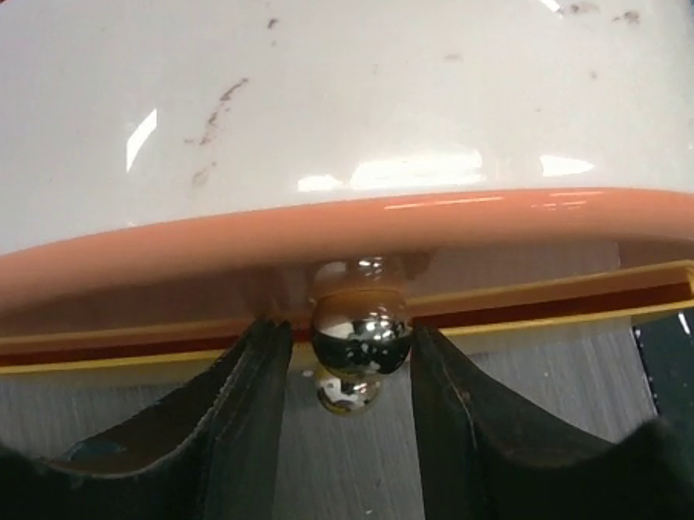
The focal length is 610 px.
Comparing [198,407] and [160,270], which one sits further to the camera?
[160,270]

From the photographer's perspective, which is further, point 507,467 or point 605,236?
point 605,236

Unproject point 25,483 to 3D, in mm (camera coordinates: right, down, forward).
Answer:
(-21, 14, 39)

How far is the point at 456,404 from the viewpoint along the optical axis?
92mm

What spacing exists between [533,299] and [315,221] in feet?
0.295

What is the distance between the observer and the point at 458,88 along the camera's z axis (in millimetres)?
110

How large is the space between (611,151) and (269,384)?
8.2 centimetres

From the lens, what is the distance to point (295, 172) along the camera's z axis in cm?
10.6

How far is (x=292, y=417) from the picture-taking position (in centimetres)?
32.7

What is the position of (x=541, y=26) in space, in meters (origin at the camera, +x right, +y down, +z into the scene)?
(0.038, -0.046, 0.117)

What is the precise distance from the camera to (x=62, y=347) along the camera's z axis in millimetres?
162

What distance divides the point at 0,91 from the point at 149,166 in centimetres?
3.9

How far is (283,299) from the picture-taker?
0.138m

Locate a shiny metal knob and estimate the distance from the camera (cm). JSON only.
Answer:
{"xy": [360, 327], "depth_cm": 13.2}

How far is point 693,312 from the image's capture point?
35.3cm

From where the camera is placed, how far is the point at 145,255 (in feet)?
0.358

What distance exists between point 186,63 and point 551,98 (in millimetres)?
69
